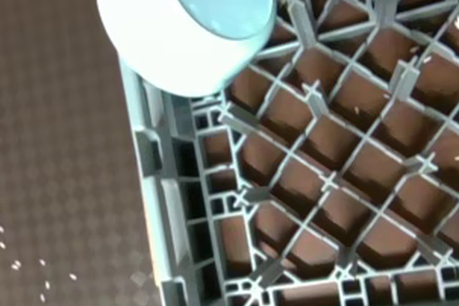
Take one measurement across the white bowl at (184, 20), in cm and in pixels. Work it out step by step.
Physical size: about 10.8 cm
Opposite edges: (102, 20), (274, 20)
Size in the image = 274 - 102 = 172 px
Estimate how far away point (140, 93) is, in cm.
30.9
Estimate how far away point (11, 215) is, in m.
0.452
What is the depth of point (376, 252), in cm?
35.4
